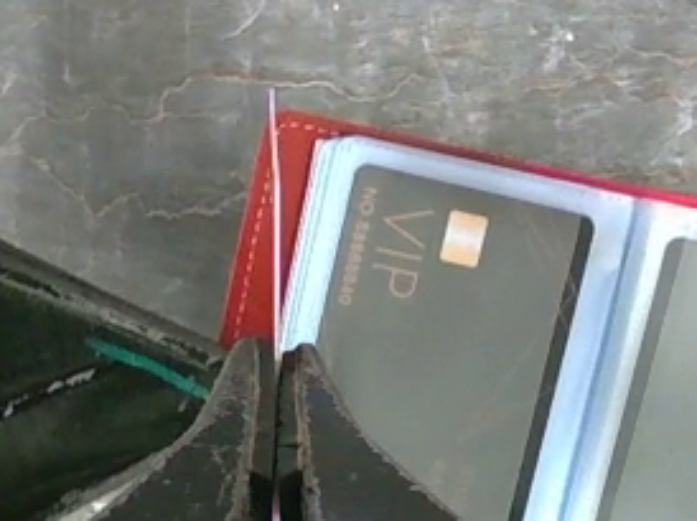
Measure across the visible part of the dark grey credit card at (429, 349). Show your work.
Actual size ≈ 5.4 cm
Edges: (321, 323), (554, 380)
Size in the image = √((554 - 321)² + (380 - 323)²) = 240 px
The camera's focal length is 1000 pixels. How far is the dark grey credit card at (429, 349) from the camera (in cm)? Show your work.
Depth = focal length · actual size / size in the image = 1000 · 5.4 / 240 = 22.5 cm
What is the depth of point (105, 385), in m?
0.20
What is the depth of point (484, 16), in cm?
23.5
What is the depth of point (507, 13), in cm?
23.3
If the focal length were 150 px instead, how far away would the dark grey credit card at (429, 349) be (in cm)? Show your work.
Depth = focal length · actual size / size in the image = 150 · 5.4 / 240 = 3.4 cm
